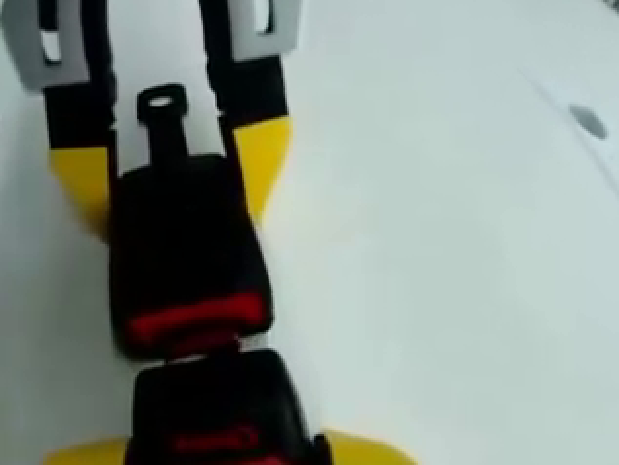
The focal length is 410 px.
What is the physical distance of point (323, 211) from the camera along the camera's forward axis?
0.18 m

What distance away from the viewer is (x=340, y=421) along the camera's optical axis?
13.2 centimetres

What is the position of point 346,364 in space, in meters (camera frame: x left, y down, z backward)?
(-0.015, 0.047, -0.144)

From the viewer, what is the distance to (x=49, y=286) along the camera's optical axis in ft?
0.46

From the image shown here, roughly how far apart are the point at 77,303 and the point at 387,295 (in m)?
0.12

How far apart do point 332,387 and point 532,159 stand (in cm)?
18.8

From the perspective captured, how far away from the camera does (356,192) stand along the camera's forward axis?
190mm

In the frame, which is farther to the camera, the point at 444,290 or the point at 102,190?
the point at 444,290

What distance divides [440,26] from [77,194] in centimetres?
32.0

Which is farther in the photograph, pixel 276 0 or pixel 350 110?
pixel 350 110

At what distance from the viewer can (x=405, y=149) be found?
0.21 m

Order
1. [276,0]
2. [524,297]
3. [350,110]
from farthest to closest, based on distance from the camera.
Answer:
[350,110], [524,297], [276,0]

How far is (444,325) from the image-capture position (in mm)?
158

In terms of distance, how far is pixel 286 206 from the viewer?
18.0cm

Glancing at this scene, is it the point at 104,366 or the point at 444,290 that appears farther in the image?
the point at 444,290

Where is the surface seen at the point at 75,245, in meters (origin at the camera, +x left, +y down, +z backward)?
(0.098, 0.005, -0.154)

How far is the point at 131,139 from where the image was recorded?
19.3 centimetres

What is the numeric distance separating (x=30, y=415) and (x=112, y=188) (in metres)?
0.09

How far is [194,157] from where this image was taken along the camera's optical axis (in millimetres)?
157

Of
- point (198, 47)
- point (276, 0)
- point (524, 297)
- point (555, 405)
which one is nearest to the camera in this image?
point (276, 0)

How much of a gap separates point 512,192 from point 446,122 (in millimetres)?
57

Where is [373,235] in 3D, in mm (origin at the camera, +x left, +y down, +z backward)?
(-28, 1, -177)

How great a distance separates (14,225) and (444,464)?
0.21 meters
